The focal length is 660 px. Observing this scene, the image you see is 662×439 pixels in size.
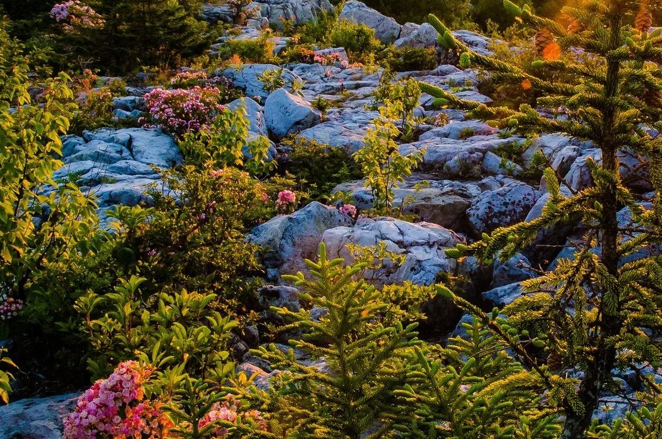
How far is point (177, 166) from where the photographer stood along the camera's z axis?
9460 millimetres

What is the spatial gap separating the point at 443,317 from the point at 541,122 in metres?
4.81

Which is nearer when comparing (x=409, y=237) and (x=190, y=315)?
(x=190, y=315)

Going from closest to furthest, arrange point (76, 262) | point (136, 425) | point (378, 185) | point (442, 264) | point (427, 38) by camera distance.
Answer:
point (136, 425), point (76, 262), point (442, 264), point (378, 185), point (427, 38)

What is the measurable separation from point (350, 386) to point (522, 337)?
74 centimetres

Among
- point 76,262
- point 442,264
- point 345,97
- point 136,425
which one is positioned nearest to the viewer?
point 136,425

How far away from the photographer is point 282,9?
2078cm

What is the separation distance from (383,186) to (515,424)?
18.8 feet

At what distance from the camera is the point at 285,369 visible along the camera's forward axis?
2.98m

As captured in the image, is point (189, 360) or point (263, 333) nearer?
point (189, 360)

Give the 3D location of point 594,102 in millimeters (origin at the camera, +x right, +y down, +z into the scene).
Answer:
(801, -352, 1879)

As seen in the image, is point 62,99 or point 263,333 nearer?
point 263,333

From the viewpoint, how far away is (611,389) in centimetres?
204

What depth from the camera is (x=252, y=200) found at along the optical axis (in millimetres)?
8031

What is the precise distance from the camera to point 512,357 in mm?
2956

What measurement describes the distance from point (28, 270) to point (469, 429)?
4.17 meters

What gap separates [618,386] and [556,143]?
25.4 ft

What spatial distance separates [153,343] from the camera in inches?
155

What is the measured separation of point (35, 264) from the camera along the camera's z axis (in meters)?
5.68

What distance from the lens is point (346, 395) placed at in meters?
2.49

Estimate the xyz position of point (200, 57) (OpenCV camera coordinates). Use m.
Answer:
(-2.94, -3.78, 15.80)

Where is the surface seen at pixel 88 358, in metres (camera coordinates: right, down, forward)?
(-1.42, 0.82, 4.46)

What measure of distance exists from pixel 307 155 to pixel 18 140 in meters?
5.94
